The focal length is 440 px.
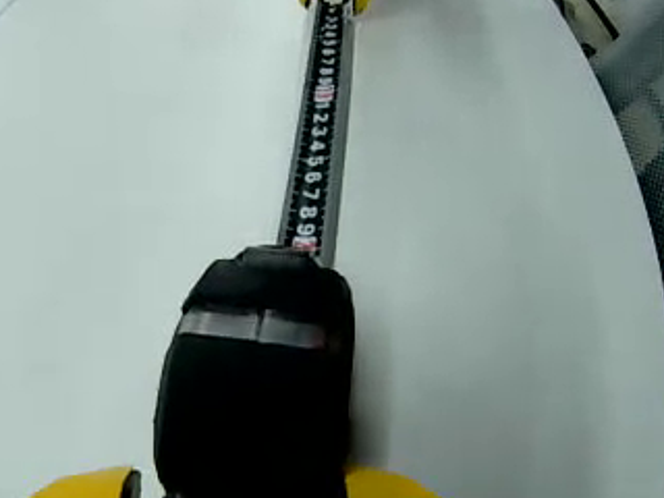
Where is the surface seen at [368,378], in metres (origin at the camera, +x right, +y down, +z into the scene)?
(0.016, 0.054, 0.179)

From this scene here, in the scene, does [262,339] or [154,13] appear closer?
[262,339]

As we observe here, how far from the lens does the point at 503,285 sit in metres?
0.205

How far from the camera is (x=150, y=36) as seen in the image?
0.290m

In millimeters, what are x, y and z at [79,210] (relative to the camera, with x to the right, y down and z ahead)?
(-135, -22, 209)

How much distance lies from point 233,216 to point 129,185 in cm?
6.3

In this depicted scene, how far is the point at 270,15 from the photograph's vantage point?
305 mm

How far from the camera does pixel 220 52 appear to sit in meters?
0.277

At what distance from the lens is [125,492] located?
0.275 ft

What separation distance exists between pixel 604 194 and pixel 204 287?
0.255 metres

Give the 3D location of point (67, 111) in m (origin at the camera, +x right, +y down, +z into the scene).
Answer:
(-0.174, -0.097, 0.248)

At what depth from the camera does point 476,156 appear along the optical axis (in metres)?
0.242

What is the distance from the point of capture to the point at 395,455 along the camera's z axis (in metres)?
0.165

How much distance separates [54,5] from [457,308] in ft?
1.488

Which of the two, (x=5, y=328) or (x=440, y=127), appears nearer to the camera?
(x=5, y=328)

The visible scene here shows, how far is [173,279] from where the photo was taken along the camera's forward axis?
194 mm

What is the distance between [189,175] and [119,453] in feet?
0.474

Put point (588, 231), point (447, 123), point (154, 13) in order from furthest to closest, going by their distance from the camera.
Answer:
point (154, 13), point (447, 123), point (588, 231)

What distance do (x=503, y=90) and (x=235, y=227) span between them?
20.6cm

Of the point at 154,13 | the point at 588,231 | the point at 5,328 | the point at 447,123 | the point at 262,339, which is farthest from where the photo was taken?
the point at 154,13

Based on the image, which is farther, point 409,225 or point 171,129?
point 171,129

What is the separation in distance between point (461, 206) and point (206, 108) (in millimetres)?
158

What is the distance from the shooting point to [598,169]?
0.815ft
